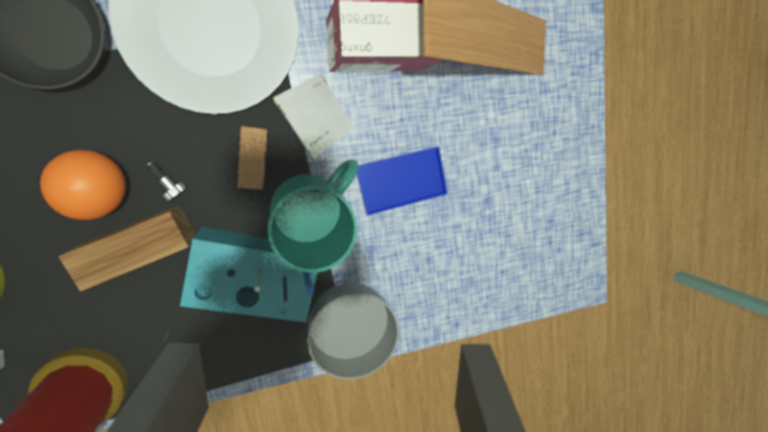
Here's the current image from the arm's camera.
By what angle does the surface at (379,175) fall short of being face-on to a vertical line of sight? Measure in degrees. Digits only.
0
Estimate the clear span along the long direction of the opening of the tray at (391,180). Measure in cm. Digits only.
10.0
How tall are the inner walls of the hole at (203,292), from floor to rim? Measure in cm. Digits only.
1.1
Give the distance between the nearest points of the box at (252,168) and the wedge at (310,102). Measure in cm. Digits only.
2.3
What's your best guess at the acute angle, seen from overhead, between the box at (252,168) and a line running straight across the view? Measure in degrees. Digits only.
83
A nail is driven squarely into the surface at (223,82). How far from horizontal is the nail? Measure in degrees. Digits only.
66
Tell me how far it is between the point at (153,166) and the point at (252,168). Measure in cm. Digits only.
10.1
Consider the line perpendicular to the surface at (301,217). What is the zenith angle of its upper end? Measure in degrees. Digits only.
0
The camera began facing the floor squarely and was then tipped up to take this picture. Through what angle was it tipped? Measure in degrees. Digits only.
18
